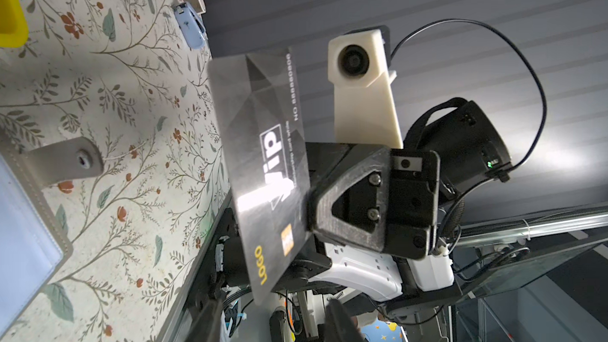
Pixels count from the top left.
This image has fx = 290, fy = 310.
> How far above or below the gripper's pointing line is the black credit card at column 261, row 162 in the wrist camera image?
A) down by 0.036m B) up by 0.036m
B) up by 0.036m
> If the end effector travels 0.07m straight along where it's pointed, does it stop short of the black credit card at column 261, row 162?
A) Yes B) No
B) No
